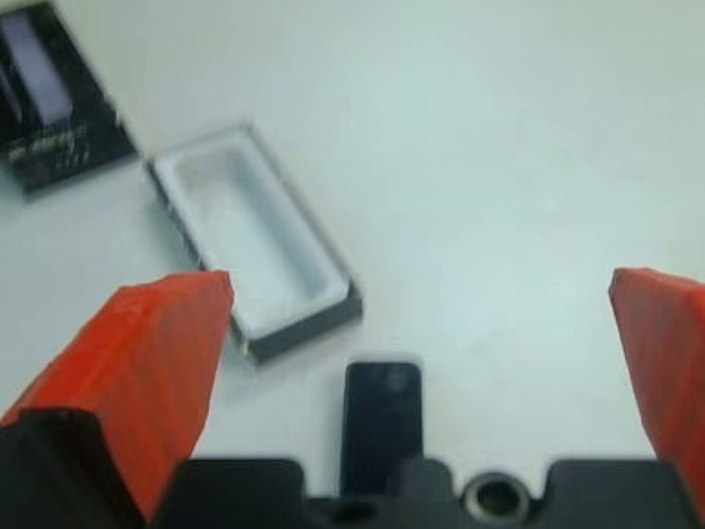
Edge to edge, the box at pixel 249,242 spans 0.046 m.
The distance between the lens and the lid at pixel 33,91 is 0.237 m.
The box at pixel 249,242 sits 0.232 m from the camera.
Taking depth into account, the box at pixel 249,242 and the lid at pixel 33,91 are 0.119 m apart.
